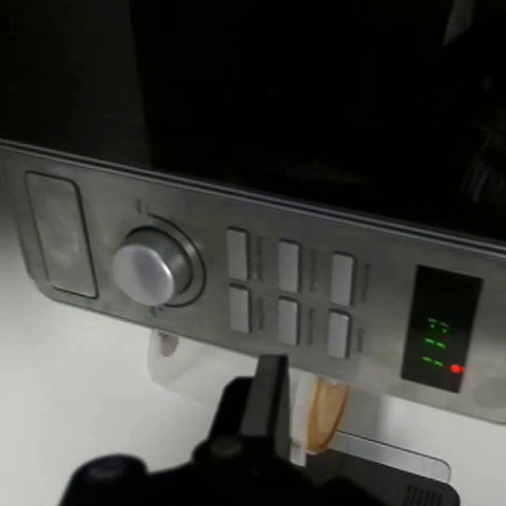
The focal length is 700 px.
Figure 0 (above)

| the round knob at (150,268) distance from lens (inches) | 11.2 |
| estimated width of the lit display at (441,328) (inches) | 0.9 |
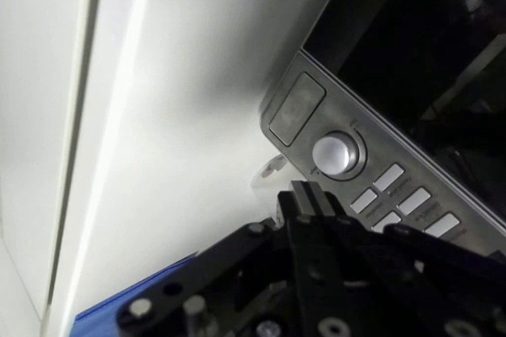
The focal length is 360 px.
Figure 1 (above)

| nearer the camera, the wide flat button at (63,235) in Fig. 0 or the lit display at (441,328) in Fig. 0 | lit display |
